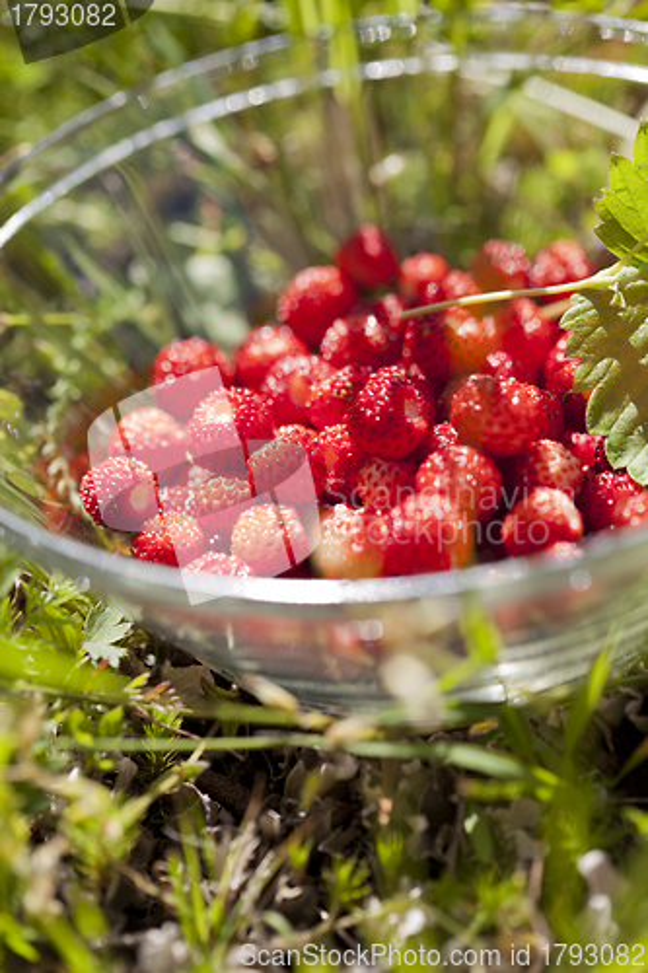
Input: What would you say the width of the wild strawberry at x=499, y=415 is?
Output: Approx. 0.4 inches.
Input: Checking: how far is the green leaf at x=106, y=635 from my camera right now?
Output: Approx. 5.9 inches.
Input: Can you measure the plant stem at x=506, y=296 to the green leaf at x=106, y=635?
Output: Approx. 2.9 inches.
